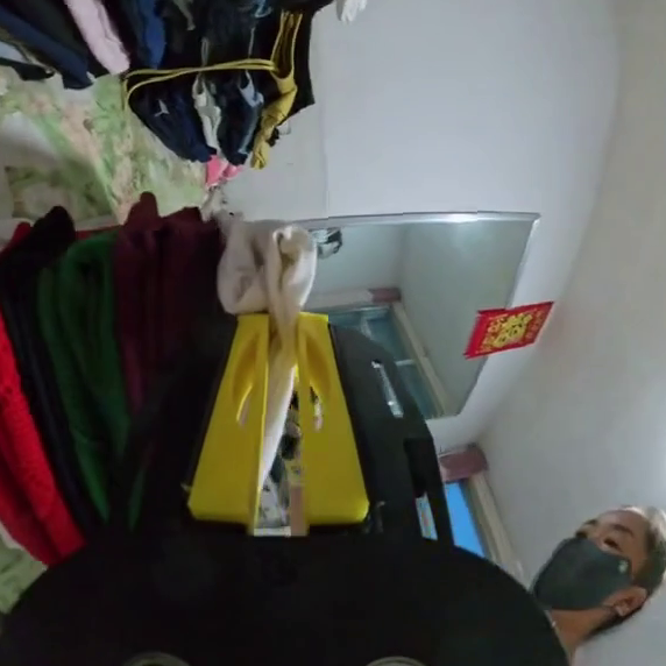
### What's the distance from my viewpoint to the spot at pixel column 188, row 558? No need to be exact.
2 inches.

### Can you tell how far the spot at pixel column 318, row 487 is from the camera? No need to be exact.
3 inches.

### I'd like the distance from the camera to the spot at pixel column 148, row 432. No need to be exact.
3 inches.

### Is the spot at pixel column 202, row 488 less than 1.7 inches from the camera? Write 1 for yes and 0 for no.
0

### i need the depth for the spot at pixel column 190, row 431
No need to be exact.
3 inches.

